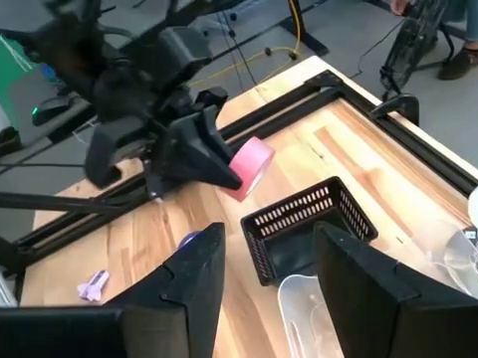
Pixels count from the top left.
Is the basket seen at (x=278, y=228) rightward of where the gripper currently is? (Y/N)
Y
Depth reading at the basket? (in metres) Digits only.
0.481
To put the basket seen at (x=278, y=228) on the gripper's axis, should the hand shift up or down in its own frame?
down
